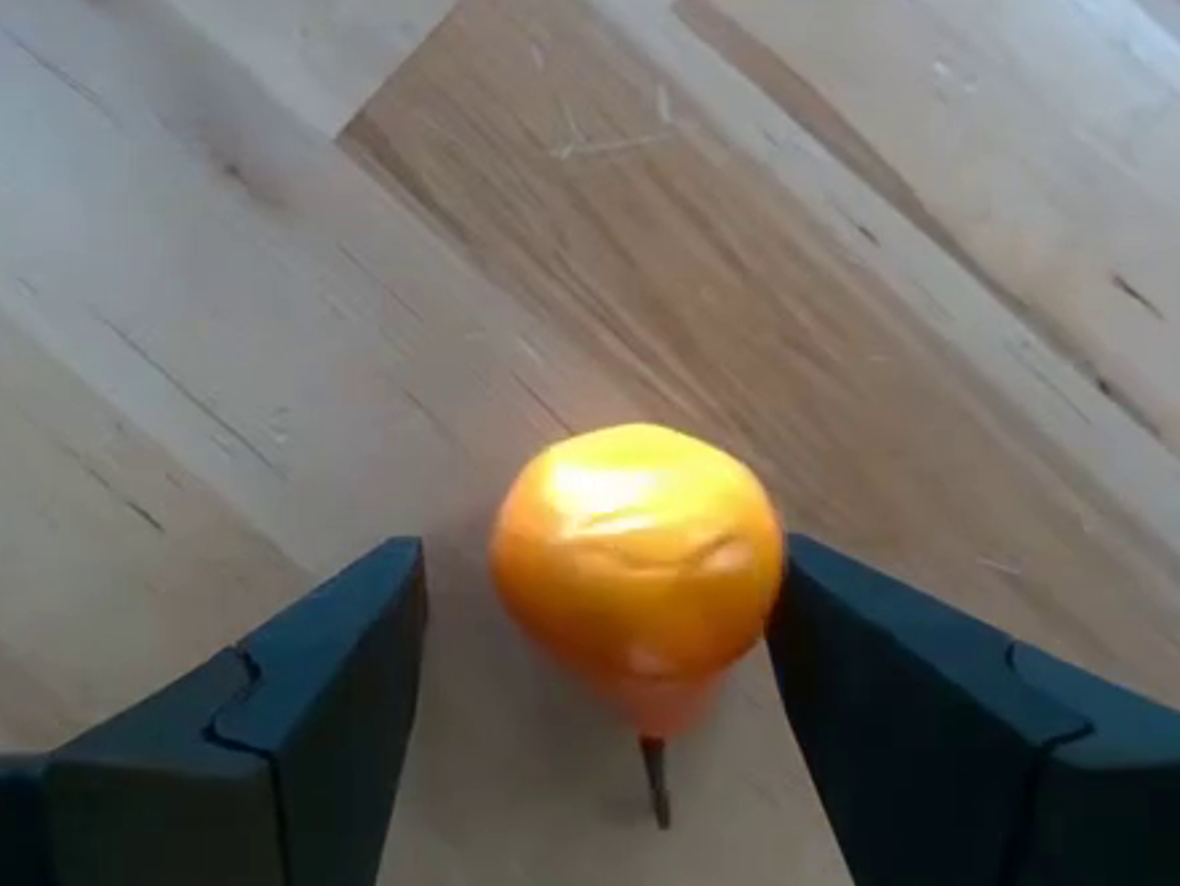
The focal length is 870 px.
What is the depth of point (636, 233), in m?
0.115
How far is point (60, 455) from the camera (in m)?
0.108
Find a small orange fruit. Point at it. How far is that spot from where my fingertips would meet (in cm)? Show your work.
Where the fingertips would meet: at (608, 561), depth ≈ 10.9 cm
Small orange fruit: at (639, 556), depth ≈ 8.6 cm
Forward = object depth - fingertip depth = 8.6 - 10.9 = -2.3 cm
Right of the fingertips ≈ 0.1 cm
Down from the fingertips ≈ -0.4 cm
Straight-line distance = √(forward² + right² + down²) = √((-2.3)² + 0.1² + (-0.4)²) = 2.3 cm
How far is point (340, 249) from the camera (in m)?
0.112
